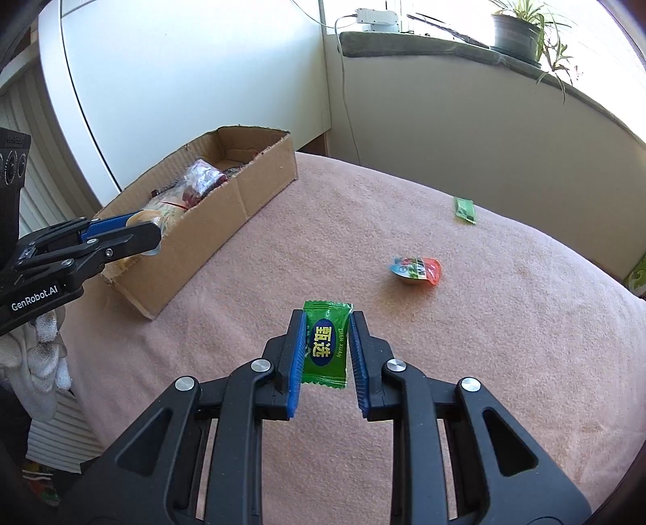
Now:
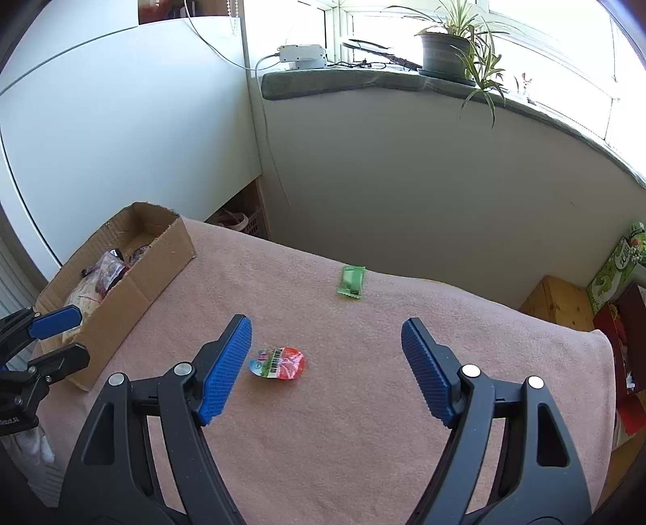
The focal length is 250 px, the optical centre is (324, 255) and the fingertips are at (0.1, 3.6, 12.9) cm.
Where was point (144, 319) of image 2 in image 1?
[240, 235]
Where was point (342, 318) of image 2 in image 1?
[464, 238]
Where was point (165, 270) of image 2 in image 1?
[270, 184]
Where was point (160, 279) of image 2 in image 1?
[263, 193]
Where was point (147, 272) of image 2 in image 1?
[254, 181]
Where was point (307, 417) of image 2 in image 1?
[449, 327]
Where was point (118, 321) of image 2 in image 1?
[211, 231]
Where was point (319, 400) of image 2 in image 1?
[458, 309]
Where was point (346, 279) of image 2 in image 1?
[461, 206]
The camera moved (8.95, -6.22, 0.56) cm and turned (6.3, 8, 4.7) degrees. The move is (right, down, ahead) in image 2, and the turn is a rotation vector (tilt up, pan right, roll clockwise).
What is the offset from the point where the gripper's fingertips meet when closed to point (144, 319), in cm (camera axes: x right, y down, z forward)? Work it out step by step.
Same point in image 1: (240, 235)
Lens distortion: too large to triangulate
Depth by eye ≈ 23.2 cm
Right of the camera ≈ -21.3 cm
Down from the camera ≈ 7.7 cm
Offset = (right, down, depth) - fingertips = (-21.3, 7.7, 23.2) - (0.1, 3.6, 12.9) = (-21.4, 4.1, 10.3) cm
Would closing now pinch that exact spot? no
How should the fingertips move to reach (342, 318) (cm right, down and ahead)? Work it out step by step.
Same point in image 1: (464, 238)
Lens distortion: too large to triangulate
Depth by eye ≈ 23.2 cm
Right of the camera ≈ 1.8 cm
Down from the camera ≈ 6.1 cm
Offset = (right, down, depth) - fingertips = (1.8, 6.1, 23.2) - (0.1, 3.6, 12.9) = (1.7, 2.5, 10.3) cm
Would closing now pinch that exact spot? no
